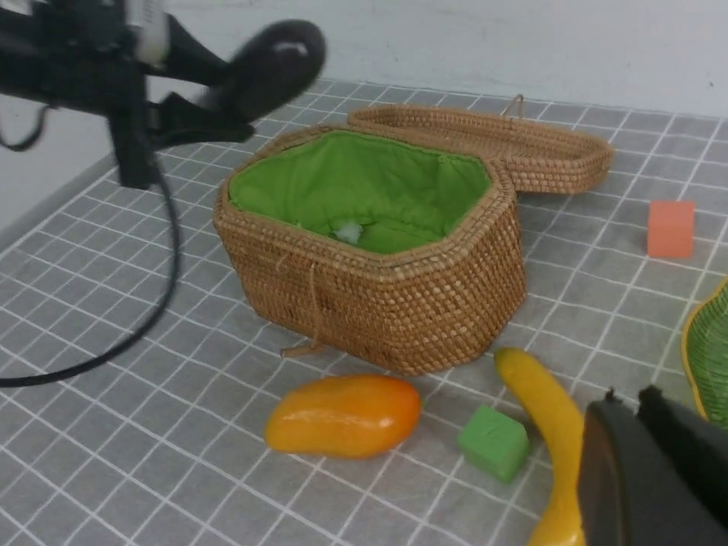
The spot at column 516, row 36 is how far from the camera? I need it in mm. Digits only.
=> 854
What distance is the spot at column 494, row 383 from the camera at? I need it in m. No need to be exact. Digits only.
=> 0.55
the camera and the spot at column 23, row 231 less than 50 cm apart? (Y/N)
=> N.
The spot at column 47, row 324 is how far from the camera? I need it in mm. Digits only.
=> 752
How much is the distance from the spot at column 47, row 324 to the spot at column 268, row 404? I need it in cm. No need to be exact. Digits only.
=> 32
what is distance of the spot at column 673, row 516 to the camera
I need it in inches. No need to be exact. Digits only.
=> 3
